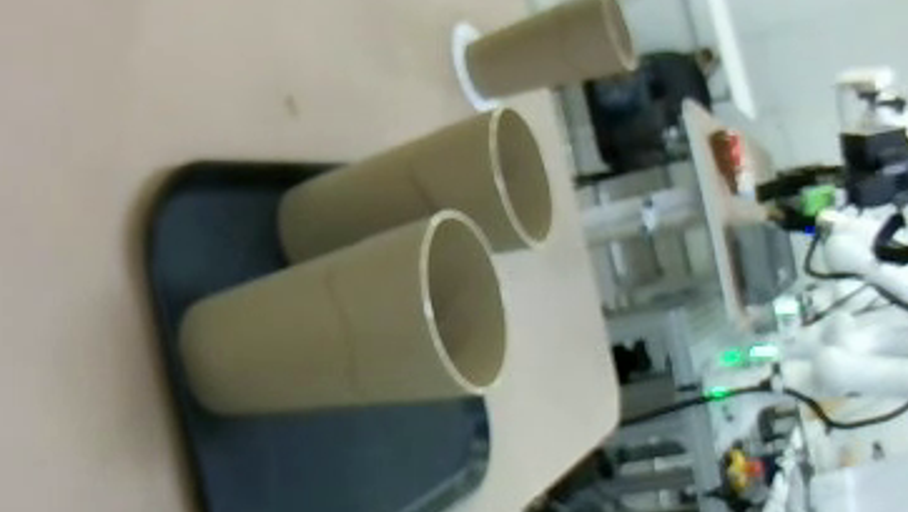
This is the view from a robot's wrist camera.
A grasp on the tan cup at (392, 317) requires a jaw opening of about 3 inches.
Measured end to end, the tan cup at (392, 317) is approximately 7 inches.
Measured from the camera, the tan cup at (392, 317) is 15 inches away.
